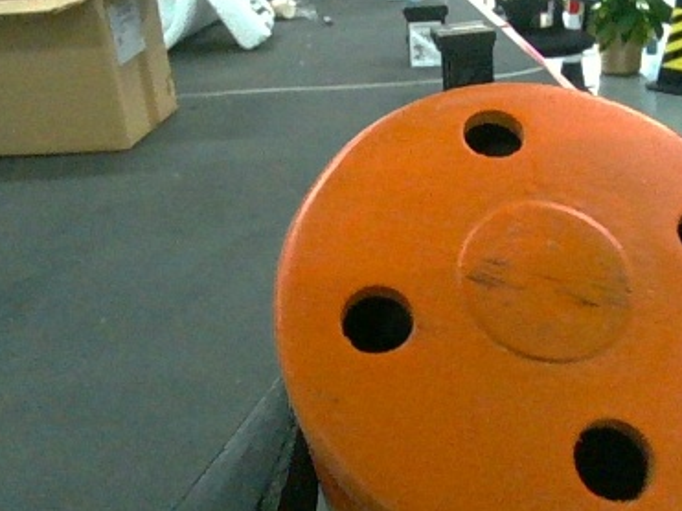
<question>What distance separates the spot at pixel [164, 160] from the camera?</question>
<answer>1.151 m</answer>
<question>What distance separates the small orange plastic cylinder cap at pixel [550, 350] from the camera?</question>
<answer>0.063 m</answer>
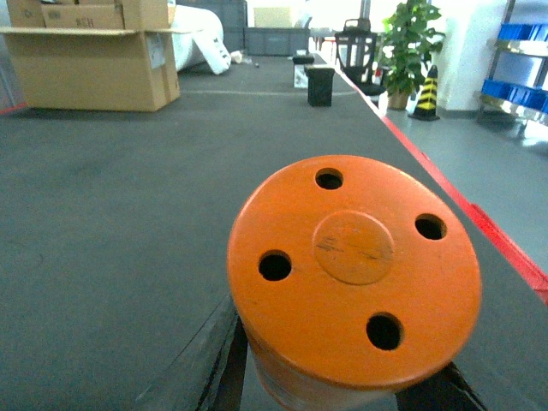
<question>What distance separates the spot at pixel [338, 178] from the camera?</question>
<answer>0.073 m</answer>
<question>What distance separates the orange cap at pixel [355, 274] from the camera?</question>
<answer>0.063 m</answer>
